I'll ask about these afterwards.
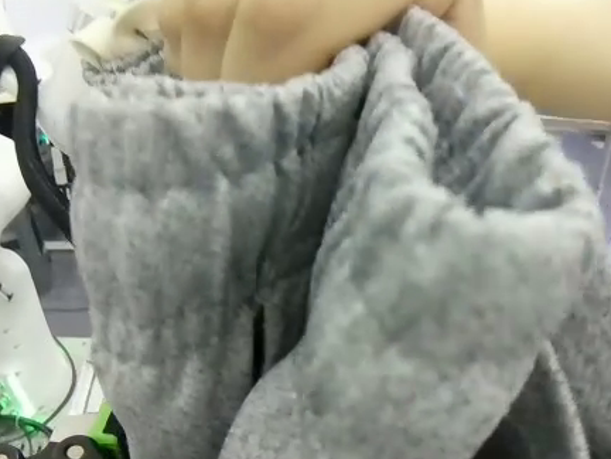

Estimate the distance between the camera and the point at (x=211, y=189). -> roughly 8.0 centimeters
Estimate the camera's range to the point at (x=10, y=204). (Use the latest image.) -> roughly 60.2 centimeters
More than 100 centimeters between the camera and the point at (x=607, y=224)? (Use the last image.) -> yes
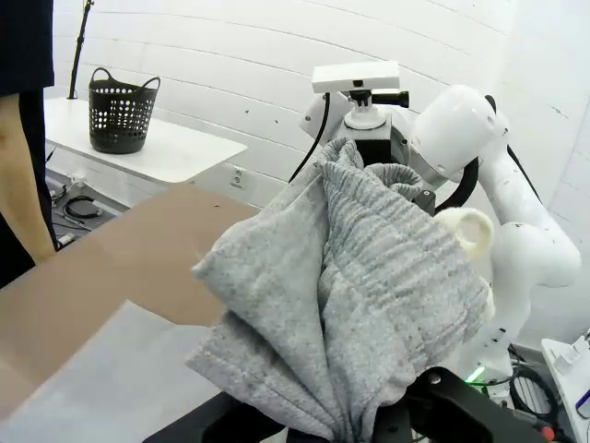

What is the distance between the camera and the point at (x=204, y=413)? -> roughly 8.0 centimeters
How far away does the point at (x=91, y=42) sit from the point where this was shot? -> roughly 169.9 centimeters
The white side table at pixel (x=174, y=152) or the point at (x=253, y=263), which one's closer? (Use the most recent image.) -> the point at (x=253, y=263)
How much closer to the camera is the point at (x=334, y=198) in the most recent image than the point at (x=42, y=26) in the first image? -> 202.6 centimeters
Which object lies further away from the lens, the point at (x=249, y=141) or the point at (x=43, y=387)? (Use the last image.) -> the point at (x=249, y=141)
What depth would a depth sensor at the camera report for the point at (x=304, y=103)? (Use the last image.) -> roughly 164.8 centimeters
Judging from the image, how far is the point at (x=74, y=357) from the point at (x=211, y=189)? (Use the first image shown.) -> roughly 86.0 centimeters
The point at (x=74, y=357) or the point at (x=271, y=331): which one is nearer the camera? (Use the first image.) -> the point at (x=271, y=331)
